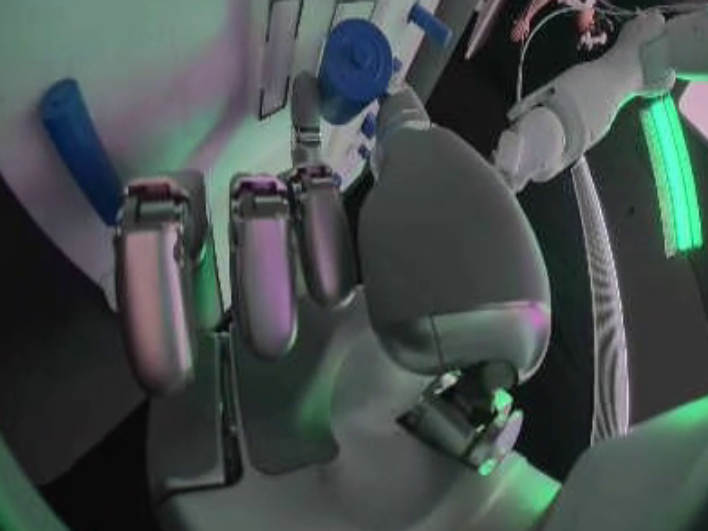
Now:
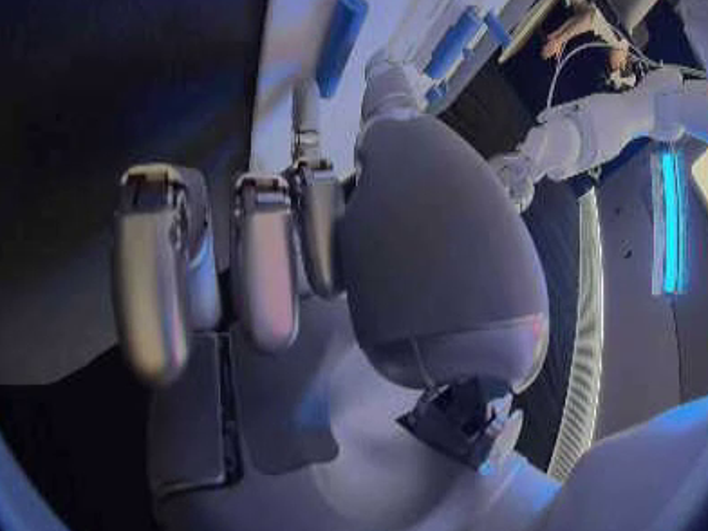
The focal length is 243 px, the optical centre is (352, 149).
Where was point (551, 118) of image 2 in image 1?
[524, 112]
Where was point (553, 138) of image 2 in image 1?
[530, 137]
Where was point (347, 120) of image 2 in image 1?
hidden
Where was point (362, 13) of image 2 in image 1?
[68, 112]
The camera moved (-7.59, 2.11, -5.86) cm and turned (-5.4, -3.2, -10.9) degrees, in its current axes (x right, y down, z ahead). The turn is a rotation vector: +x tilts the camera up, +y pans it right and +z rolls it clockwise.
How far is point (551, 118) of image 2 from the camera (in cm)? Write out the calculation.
Same point in image 1: (524, 112)
Lens distortion: too large to triangulate
Depth by eye ~ 35.9 cm
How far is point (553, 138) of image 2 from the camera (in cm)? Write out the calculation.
Same point in image 1: (530, 137)
Lens distortion: too large to triangulate
Depth by eye ~ 34.1 cm
